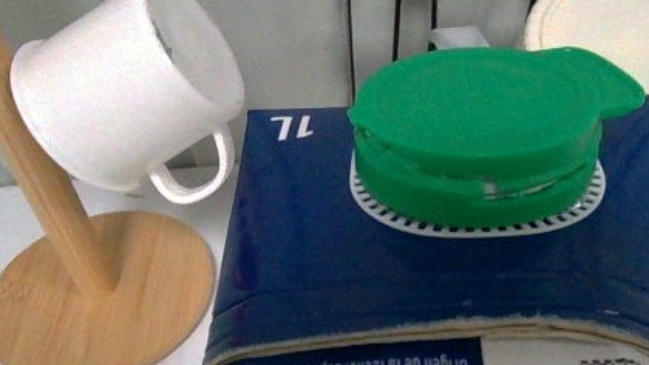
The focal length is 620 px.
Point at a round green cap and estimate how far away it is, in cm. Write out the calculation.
Position in the image: (482, 136)
Edges: (354, 138), (601, 138)
Size in pixels = 601 - 354 = 247 px
True size ≈ 3.1 cm
Distance = focal length × true size / size in pixels = 620 × 3.1 / 247 = 7.8 cm
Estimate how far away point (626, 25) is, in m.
0.235
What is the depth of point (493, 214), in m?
0.073
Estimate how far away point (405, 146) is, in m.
0.073
